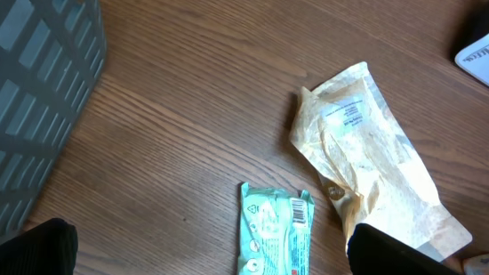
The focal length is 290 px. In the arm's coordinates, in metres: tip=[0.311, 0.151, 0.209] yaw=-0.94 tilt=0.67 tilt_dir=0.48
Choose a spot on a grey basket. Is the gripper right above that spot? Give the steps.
Grey basket: pixel (15, 36)
Going straight down, the gripper lands at: (183, 207)
Offset right in the picture ≈ -0.090 m
Offset up in the picture ≈ 0.087 m
Picture right, in the arm's axes = (cos(yaw), sin(yaw)) = (cos(-0.94), sin(-0.94)) = (0.590, -0.808)
Picture up, in the arm's axes = (-sin(yaw), cos(yaw)) = (0.808, 0.590)
Move = offset right × picture right + offset up × picture up = -0.090 × (0.590, -0.808) + 0.087 × (0.808, 0.590) = (0.017, 0.124) m
Goal = tip + move = (0.311, 0.151) + (0.017, 0.124) = (0.328, 0.275) m
Distance to move = √(0.017² + 0.124²) = 0.125 m
Lined up (within 0.02 m)? 0.125 ≥ 0.02, so no
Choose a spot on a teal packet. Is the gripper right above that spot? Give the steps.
Teal packet: pixel (276, 219)
Going straight down, the gripper lands at: (183, 207)
Offset right in the picture ≈ 0.094 m
Offset up in the picture ≈ -0.010 m
Picture right, in the arm's axes = (cos(yaw), sin(yaw)) = (cos(-0.94), sin(-0.94)) = (0.590, -0.808)
Picture up, in the arm's axes = (-sin(yaw), cos(yaw)) = (0.808, 0.590)
Move = offset right × picture right + offset up × picture up = 0.094 × (0.590, -0.808) + (-0.010) × (0.808, 0.590) = (0.047, -0.082) m
Goal = tip + move = (0.311, 0.151) + (0.047, -0.082) = (0.358, 0.069) m
Distance to move = √(0.047² + (-0.082)²) = 0.095 m
Lined up (within 0.02 m)? 0.095 ≥ 0.02, so no
